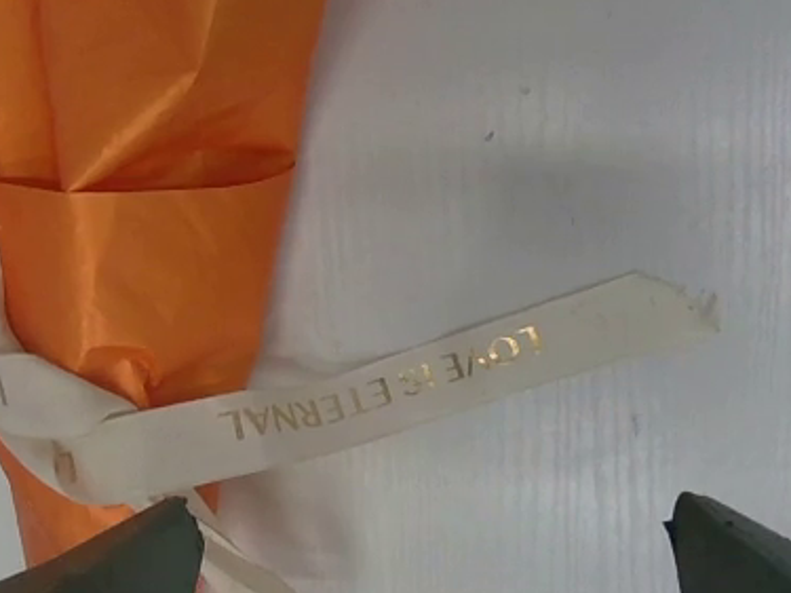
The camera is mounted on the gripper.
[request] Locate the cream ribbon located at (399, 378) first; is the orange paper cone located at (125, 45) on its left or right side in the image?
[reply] Left
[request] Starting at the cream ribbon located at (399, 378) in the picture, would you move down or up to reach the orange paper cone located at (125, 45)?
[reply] Up
